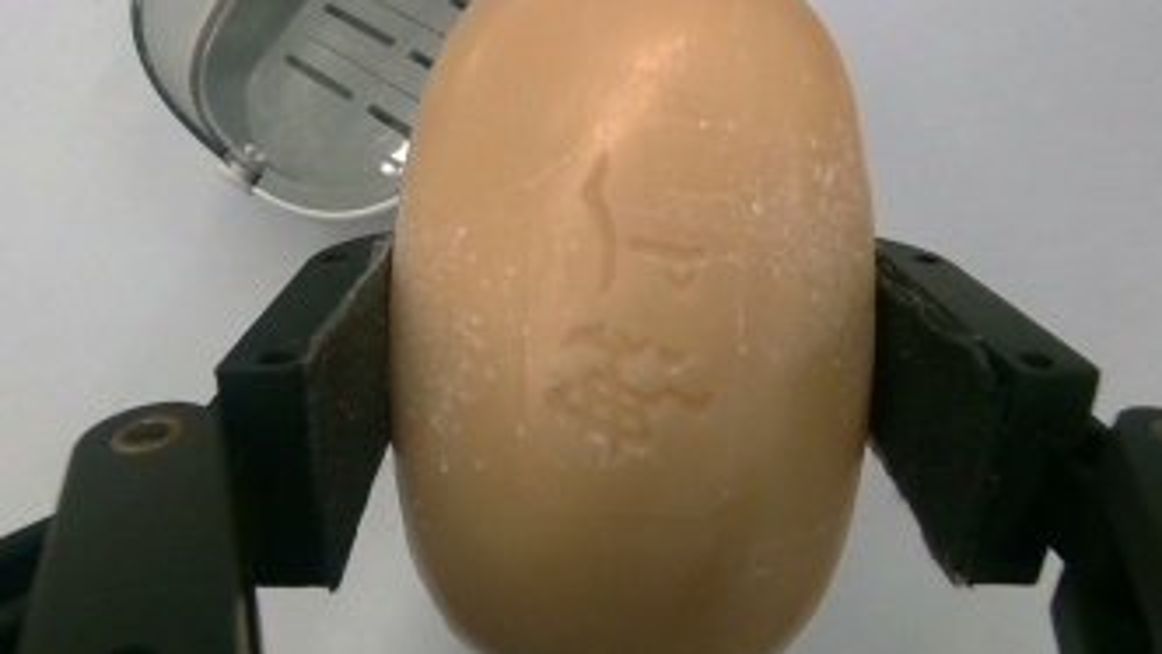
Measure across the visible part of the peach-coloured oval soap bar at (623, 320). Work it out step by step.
Actual span ≈ 5.3 cm
Edges: (393, 320), (869, 320)
Span in the image = 869 - 393 = 476 px
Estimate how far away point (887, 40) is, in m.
0.21
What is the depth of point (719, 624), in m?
0.08
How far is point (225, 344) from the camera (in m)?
0.21
